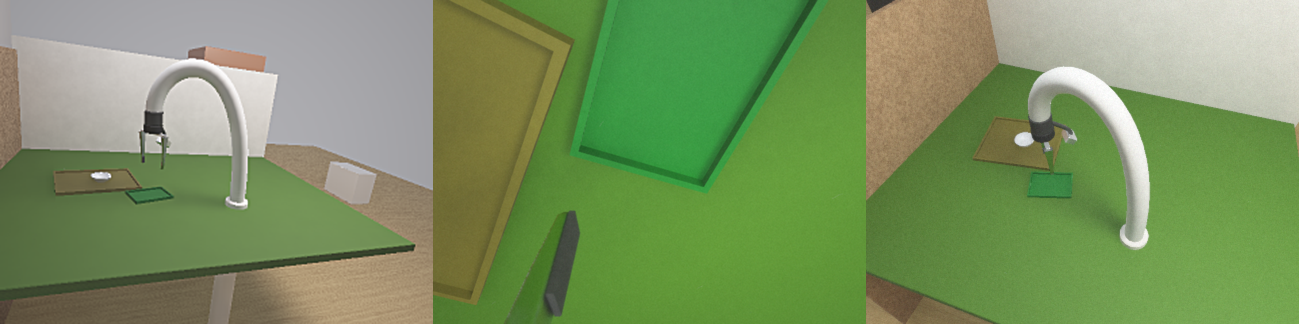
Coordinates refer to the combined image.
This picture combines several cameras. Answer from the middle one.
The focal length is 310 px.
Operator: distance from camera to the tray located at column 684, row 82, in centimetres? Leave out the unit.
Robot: 19.8
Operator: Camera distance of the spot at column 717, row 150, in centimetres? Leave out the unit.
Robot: 22.8
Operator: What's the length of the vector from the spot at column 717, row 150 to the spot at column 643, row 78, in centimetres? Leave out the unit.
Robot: 7.8
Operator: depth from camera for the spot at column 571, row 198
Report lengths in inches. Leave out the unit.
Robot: 10.3
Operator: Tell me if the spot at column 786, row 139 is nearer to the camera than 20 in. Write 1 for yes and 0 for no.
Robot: 1
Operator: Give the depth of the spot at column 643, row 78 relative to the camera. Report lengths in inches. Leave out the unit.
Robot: 7.7
